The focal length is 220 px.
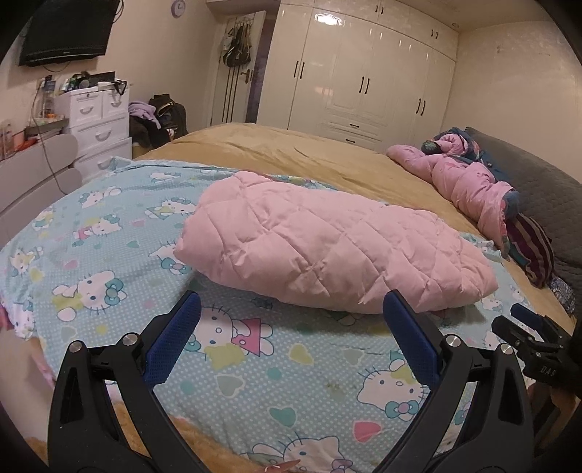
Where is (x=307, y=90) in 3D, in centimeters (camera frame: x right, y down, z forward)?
(20.2, -167.4, 225.5)

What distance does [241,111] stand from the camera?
8.752 feet

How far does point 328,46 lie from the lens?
1.916 m

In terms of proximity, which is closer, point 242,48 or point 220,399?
point 220,399

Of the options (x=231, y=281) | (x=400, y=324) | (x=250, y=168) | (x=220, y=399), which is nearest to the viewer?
(x=400, y=324)

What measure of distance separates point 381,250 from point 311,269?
0.114 meters

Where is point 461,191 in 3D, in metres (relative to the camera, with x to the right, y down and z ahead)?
(0.885, -0.209, 0.898)

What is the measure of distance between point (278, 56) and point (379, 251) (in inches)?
107.51

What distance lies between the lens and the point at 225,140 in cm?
99.9

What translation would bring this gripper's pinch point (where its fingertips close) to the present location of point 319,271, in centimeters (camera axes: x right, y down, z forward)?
(3.5, 1.2, 13.1)

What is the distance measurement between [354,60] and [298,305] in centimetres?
281.8

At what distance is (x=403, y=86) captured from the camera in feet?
6.805

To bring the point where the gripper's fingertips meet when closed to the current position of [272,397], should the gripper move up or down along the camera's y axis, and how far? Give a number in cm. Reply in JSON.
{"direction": "down", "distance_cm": 14.0}

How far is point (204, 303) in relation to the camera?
0.269 meters

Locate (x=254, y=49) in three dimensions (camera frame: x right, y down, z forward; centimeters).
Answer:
(-46.8, -233.1, 213.1)

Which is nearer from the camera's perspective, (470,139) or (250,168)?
(250,168)

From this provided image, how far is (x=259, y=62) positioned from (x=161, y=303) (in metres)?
2.933

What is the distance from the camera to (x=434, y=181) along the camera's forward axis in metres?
1.217

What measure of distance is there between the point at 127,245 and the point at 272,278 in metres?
0.273

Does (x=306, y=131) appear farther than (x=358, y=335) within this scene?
Yes

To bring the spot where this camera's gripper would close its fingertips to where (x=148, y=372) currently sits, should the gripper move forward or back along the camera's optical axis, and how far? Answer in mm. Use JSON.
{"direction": "back", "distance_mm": 75}

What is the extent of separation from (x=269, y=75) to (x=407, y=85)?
5.594 feet

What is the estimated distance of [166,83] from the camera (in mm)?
1792

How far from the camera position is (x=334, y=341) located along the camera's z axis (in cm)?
26.4

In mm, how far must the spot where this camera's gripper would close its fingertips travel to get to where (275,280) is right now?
121

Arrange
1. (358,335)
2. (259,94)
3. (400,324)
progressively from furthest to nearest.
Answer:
(259,94), (358,335), (400,324)

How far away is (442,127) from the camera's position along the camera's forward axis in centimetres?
225.2
